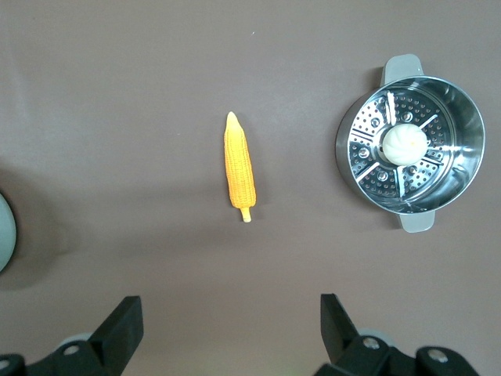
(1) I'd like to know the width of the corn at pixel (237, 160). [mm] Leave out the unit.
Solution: 47
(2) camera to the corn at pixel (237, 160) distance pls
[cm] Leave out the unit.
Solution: 55.6
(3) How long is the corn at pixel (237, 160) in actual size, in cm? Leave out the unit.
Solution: 20.9
